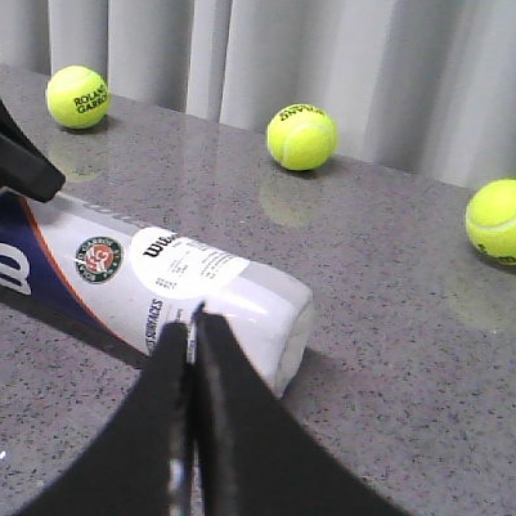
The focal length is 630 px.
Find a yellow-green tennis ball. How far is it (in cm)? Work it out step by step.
Position in the image: (512, 216)
Edge pixels: (514, 179), (514, 264)
Size in the image = 264 - 179 = 85 px
True size ~ 6.7 cm
Distance from the camera = focal length * true size / size in the image = 630 * 6.7 / 85 = 49.7 cm
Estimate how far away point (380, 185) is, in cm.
62.4
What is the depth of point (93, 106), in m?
0.680
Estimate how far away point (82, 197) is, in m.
0.557
